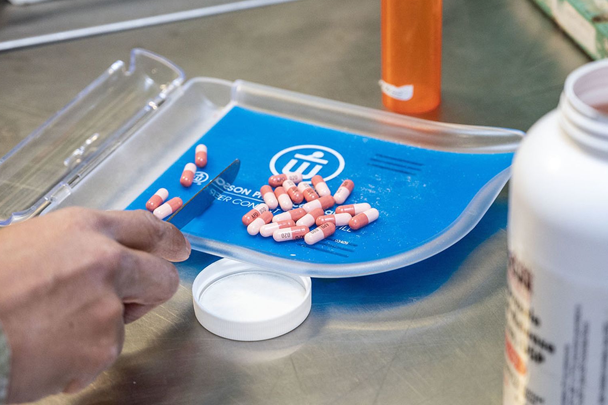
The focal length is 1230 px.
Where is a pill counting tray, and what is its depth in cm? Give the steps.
Location: (295, 140)
Edge pixels: (2, 159), (499, 186)
Size in the image = √((499 - 2)² + (186 - 159)²) = 498 px
Real size ≈ 22.4 cm
Distance = focal length · real size / size in the image = 1230 · 22.4 / 498 = 55.3 cm
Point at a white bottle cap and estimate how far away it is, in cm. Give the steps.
Location: (250, 301)
Edge pixels: (193, 296), (310, 306)
Size in the image = √((310 - 193)² + (306 - 296)²) = 117 px
Real size ≈ 4.6 cm
Distance = focal length · real size / size in the image = 1230 · 4.6 / 117 = 48.4 cm
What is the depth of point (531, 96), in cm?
60.7
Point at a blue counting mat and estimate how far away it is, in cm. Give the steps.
Location: (337, 159)
Edge pixels: (148, 187), (497, 190)
Size in the image = √((497 - 148)² + (190 - 187)²) = 349 px
Real size ≈ 15.3 cm
Distance = focal length · real size / size in the image = 1230 · 15.3 / 349 = 53.9 cm
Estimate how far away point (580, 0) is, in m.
0.64
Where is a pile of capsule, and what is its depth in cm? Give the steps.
Location: (307, 212)
Edge pixels: (242, 218), (378, 210)
Size in the image = √((378 - 242)² + (218 - 210)²) = 136 px
Real size ≈ 5.7 cm
Distance = focal length · real size / size in the image = 1230 · 5.7 / 136 = 51.6 cm
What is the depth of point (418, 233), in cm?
50.3
